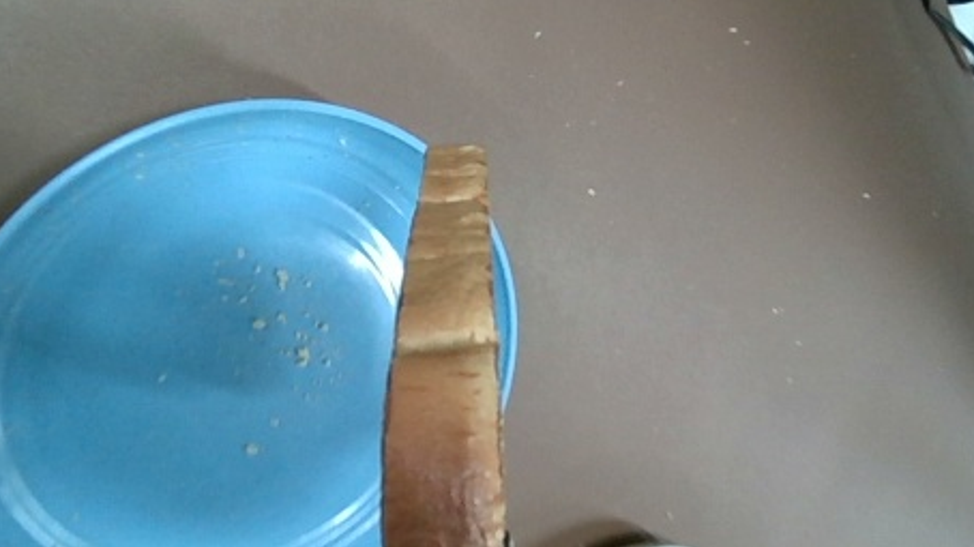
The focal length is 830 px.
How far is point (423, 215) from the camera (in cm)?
16.6
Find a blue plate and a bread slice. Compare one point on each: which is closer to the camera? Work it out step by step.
Blue plate: at (146, 427), depth ≈ 27.1 cm
Bread slice: at (443, 425), depth ≈ 12.2 cm
Compare the depths: 12.2 < 27.1
Answer: bread slice
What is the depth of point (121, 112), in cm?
24.7
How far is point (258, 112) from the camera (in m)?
0.245
